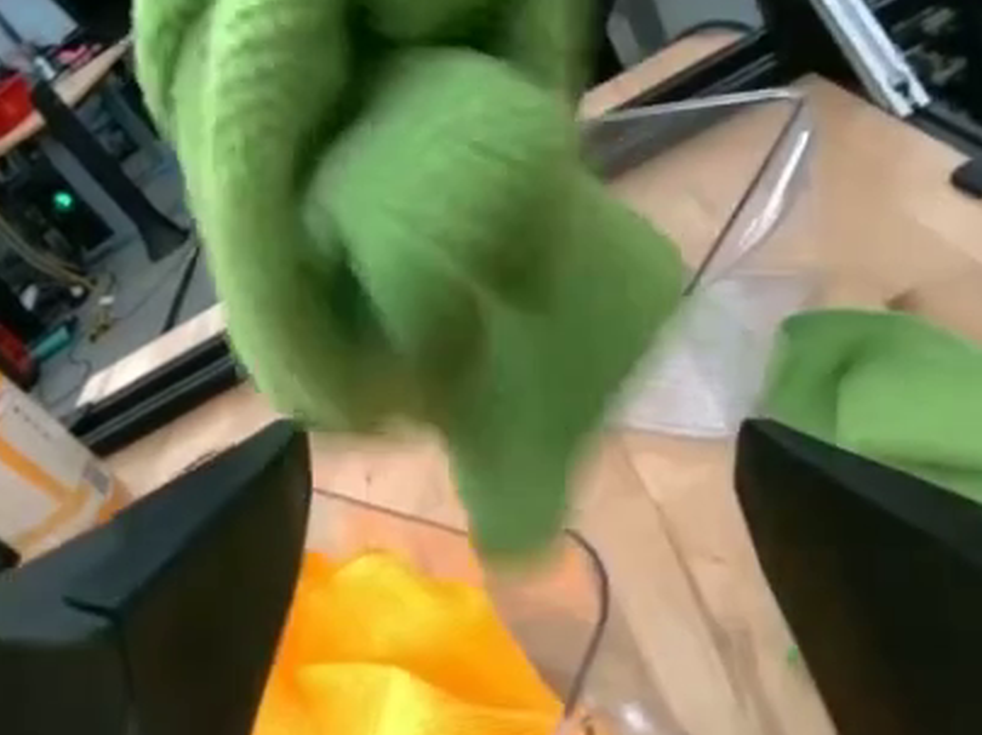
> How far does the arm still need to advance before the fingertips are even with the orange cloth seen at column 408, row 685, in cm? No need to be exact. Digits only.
11
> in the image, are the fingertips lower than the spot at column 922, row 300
yes
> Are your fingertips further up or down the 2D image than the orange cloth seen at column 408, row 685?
up
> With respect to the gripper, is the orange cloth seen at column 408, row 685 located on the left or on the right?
left
